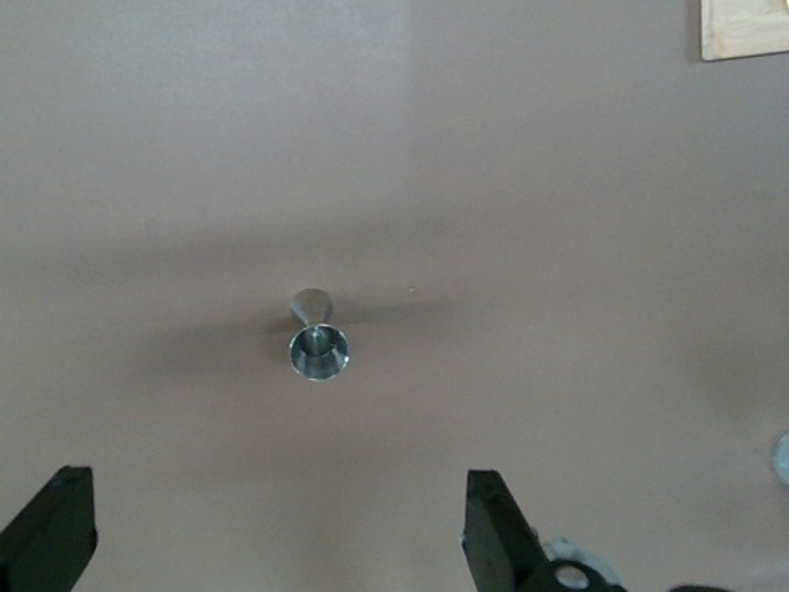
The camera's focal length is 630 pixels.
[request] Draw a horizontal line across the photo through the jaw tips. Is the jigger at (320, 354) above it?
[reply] Yes.
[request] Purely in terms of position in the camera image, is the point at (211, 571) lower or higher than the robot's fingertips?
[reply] Lower.
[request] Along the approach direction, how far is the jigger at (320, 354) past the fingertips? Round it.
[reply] Approximately 35cm.
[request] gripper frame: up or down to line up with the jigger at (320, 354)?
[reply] Down.
